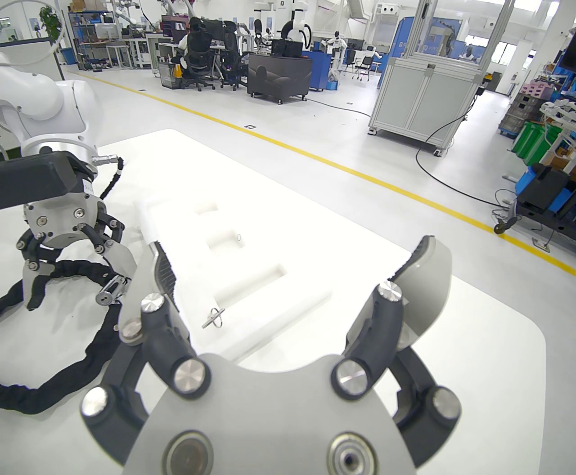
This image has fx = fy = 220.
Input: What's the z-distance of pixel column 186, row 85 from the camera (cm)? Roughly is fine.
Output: 384
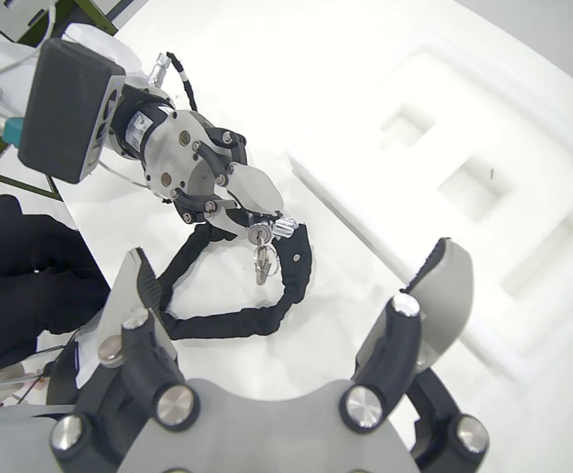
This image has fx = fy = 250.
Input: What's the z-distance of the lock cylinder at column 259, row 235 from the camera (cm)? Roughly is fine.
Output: 18
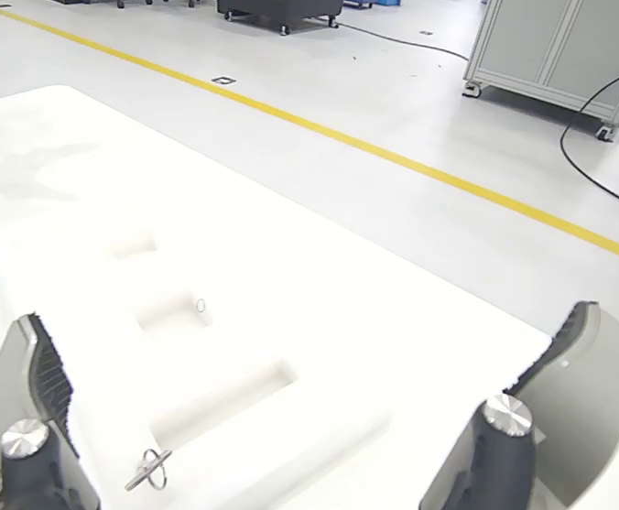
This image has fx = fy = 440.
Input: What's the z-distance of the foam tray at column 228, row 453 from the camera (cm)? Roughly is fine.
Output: 24
